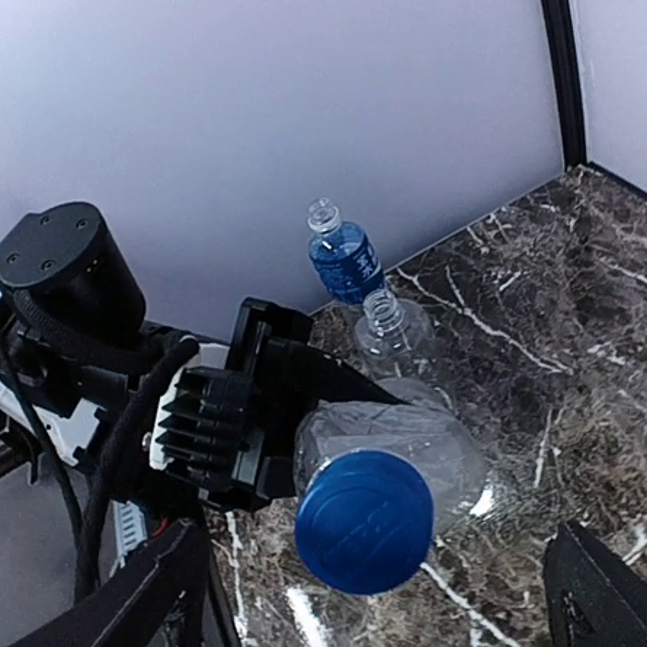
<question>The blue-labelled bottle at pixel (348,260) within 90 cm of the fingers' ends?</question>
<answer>Yes</answer>
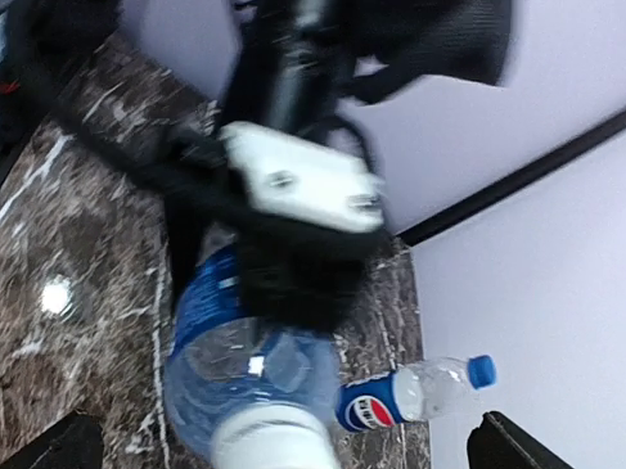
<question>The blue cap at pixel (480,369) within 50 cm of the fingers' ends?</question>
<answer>Yes</answer>
